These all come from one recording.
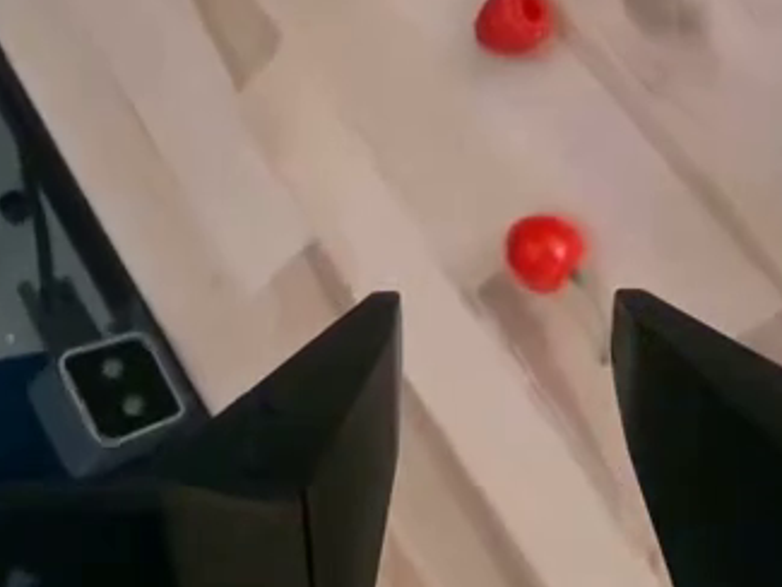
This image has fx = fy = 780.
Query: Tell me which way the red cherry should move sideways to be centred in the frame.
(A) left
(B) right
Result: A
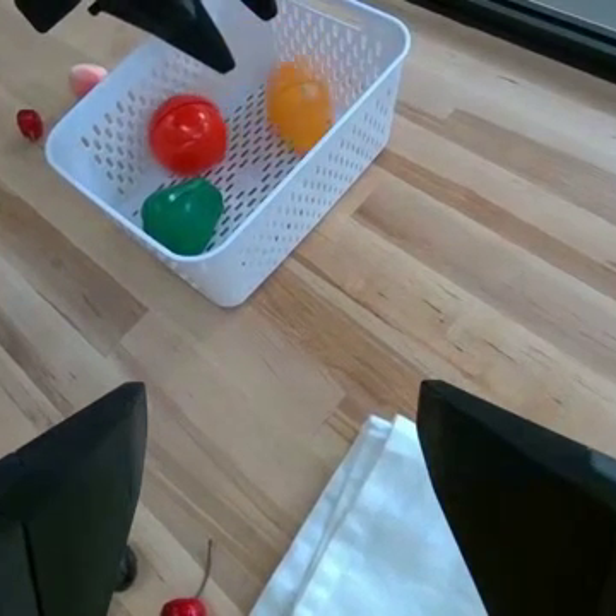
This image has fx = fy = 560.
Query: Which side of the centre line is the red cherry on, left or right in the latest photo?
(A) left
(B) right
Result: A
